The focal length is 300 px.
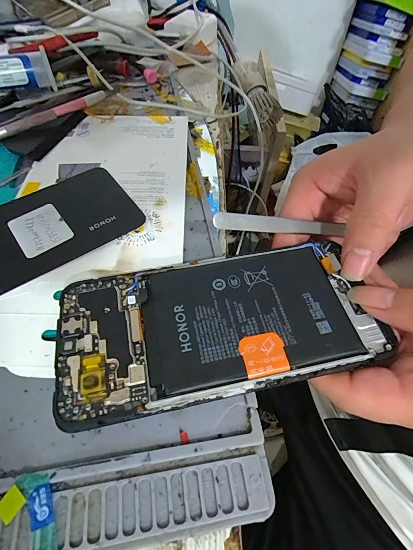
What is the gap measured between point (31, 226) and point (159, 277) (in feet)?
0.318

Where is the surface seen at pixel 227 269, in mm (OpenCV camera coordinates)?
(12, -3, 169)

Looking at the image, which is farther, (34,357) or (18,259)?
(18,259)

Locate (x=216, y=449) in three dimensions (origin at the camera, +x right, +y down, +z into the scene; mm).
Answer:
(4, 77, 131)

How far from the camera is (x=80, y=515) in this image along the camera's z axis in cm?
11.9

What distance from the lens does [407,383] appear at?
0.431 feet

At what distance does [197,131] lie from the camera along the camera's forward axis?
0.278 meters

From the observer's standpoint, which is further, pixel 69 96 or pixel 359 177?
pixel 69 96

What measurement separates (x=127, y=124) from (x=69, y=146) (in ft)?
0.181

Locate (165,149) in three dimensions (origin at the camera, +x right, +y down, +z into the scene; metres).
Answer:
(-0.034, -0.104, 0.248)

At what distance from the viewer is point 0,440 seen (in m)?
0.132

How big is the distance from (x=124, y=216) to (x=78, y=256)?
40mm

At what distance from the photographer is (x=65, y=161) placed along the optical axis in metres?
0.233

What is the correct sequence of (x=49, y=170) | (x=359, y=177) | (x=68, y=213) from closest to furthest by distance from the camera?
(x=359, y=177) → (x=68, y=213) → (x=49, y=170)

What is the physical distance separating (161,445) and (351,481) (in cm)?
30.8

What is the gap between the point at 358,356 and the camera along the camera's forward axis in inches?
5.61

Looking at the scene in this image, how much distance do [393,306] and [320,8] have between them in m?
1.023

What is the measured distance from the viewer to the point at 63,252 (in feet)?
0.594

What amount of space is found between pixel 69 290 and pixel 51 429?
0.221 ft

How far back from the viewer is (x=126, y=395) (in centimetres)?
13.2

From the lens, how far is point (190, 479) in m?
0.128

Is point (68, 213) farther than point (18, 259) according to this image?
Yes

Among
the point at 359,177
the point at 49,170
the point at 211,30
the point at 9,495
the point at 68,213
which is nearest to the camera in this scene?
the point at 9,495
